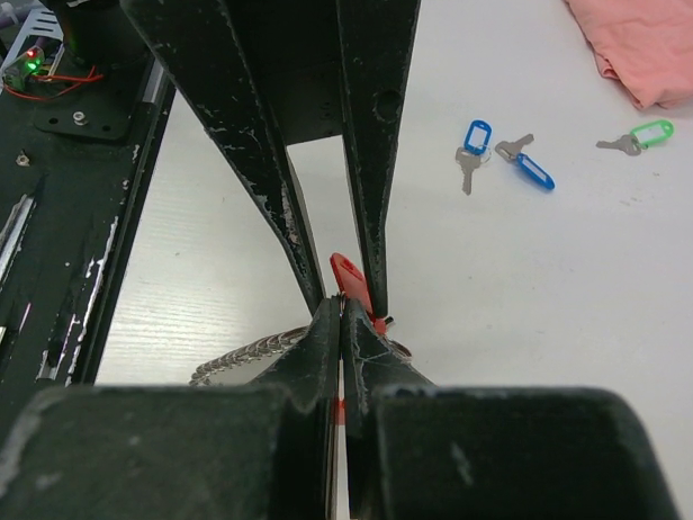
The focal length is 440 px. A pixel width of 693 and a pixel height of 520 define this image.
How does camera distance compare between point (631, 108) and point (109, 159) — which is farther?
point (631, 108)

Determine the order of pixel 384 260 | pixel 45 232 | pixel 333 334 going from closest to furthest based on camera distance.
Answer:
pixel 333 334, pixel 384 260, pixel 45 232

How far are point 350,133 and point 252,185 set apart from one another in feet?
0.11

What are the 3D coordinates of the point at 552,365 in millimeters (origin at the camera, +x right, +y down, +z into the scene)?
(163, 83, 345)

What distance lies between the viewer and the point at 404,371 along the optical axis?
87 mm

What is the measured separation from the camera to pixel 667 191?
1.476 ft

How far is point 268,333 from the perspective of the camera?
316 mm

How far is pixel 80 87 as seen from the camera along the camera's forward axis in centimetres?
36.5

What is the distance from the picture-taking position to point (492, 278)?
368 millimetres

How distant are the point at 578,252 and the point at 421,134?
18.2cm

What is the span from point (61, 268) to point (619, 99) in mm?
582

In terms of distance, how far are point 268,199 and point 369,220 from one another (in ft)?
0.11

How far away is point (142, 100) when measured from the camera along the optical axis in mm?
379

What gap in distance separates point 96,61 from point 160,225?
0.16 m

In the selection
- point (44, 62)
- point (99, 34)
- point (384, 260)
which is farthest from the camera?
point (44, 62)

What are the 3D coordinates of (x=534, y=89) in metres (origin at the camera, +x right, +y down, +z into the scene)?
(0.208, -0.188, 0.479)

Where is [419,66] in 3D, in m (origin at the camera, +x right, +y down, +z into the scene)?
(0.077, -0.204, 0.461)

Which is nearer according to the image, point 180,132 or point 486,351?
point 486,351

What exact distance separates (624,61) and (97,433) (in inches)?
24.73

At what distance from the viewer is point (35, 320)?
0.954 feet

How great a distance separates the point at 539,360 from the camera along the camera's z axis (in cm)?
34.4

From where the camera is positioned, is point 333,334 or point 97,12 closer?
point 333,334

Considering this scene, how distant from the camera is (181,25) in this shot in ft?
0.31
